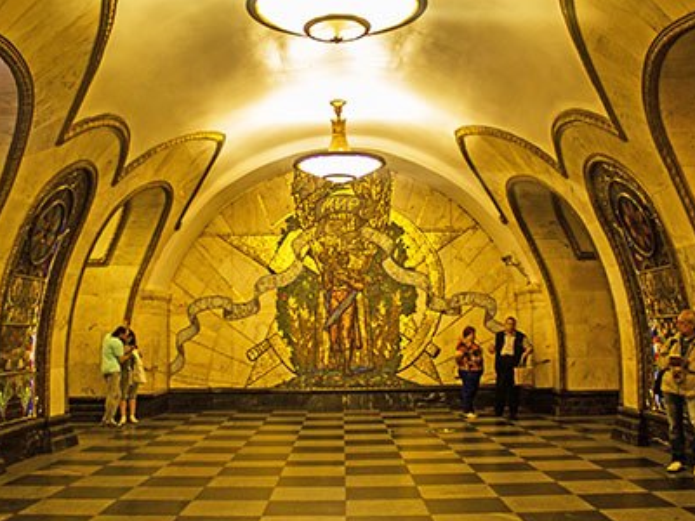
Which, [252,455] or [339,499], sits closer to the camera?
[339,499]

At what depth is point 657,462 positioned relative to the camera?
725cm

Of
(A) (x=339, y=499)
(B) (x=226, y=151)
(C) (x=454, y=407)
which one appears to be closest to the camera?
(A) (x=339, y=499)

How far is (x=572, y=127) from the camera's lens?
7.89 metres

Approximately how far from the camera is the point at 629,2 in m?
5.59

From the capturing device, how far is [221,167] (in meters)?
11.5

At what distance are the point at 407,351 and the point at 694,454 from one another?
682 cm

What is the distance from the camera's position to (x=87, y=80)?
21.6ft

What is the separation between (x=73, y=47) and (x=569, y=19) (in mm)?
3690

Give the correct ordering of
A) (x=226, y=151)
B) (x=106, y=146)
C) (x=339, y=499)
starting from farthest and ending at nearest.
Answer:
(x=226, y=151) → (x=106, y=146) → (x=339, y=499)

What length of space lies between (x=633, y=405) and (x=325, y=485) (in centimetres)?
404

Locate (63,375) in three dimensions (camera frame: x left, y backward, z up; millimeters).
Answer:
(3141, -9010, -1278)

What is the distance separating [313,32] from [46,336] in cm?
491

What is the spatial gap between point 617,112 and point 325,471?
395cm

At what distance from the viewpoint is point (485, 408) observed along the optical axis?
12818 millimetres

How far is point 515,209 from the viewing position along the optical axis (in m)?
11.1

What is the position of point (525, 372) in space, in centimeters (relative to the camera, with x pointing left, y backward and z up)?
(-257, -1184, -162)

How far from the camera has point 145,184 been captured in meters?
9.74

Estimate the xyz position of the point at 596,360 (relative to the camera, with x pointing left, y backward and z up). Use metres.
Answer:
(-3.50, -11.56, -1.40)

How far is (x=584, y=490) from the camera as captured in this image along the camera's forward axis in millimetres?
6018

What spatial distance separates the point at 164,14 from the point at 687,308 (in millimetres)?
5229

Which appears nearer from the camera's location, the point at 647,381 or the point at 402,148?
the point at 647,381

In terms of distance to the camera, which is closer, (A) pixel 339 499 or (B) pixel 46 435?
(A) pixel 339 499
